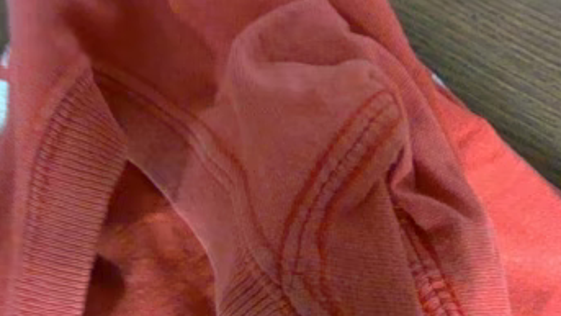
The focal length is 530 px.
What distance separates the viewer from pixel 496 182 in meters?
0.15

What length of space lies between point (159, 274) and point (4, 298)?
1.51 inches

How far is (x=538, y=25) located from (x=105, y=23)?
0.15 metres

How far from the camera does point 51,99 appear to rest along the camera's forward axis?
0.14 meters

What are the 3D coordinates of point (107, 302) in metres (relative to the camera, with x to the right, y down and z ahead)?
(-0.048, 0.040, 0.145)

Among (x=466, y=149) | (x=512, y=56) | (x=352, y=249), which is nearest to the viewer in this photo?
(x=352, y=249)

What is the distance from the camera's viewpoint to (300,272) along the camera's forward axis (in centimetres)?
10.8

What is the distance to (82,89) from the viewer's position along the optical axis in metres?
0.14

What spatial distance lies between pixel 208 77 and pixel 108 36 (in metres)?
0.03

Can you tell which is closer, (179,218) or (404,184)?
(404,184)

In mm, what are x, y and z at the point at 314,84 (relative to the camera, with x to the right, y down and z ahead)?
(8, -17, 124)

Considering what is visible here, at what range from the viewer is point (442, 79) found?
7.73 inches

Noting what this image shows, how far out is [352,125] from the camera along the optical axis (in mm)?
115

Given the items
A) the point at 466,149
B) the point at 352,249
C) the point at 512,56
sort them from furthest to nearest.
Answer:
the point at 512,56 > the point at 466,149 > the point at 352,249

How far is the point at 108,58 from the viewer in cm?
14.9

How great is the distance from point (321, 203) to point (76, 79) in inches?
2.82

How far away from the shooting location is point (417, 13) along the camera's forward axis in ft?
0.65

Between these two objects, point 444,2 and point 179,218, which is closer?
point 179,218

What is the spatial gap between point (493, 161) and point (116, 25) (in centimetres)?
11.3

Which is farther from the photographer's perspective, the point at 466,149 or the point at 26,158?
the point at 466,149

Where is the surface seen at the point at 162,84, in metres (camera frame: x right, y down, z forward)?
(-0.032, -0.020, 0.150)

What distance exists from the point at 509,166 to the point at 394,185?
0.05m

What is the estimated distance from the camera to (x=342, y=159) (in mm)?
113
